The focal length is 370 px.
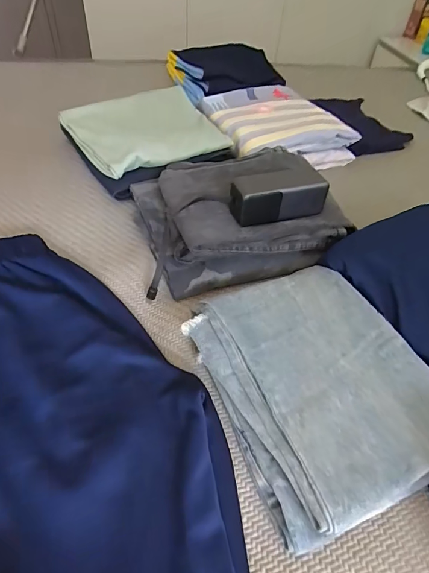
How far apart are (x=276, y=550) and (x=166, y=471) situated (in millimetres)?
115

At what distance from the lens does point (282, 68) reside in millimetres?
1264

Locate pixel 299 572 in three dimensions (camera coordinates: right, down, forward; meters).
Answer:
(0.071, 0.237, 0.311)

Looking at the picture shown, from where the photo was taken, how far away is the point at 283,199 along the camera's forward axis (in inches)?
20.28

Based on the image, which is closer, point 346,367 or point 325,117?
point 346,367

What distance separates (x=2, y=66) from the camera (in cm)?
101.7

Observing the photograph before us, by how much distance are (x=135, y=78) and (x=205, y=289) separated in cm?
85.3

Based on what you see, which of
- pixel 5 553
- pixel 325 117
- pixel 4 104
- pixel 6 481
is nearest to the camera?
pixel 5 553

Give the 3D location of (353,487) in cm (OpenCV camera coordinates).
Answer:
(12.2, 17.5, 32.7)

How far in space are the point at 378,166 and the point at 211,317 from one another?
25.03 inches

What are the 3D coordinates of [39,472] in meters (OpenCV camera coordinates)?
(-0.163, 0.174, 0.349)

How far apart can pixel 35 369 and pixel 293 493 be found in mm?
289

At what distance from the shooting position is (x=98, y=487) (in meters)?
0.338

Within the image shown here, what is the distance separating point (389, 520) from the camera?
343 millimetres

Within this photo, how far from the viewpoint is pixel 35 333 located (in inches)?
16.56

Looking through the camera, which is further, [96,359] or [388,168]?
[388,168]

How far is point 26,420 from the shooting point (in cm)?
37.5

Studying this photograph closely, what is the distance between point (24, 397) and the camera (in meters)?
0.387

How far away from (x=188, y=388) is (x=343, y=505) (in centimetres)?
16.9

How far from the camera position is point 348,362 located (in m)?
0.407

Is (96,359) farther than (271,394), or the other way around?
(96,359)

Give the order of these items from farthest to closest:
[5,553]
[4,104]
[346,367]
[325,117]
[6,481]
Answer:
[4,104]
[325,117]
[346,367]
[6,481]
[5,553]

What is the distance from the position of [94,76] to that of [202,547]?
1.162m
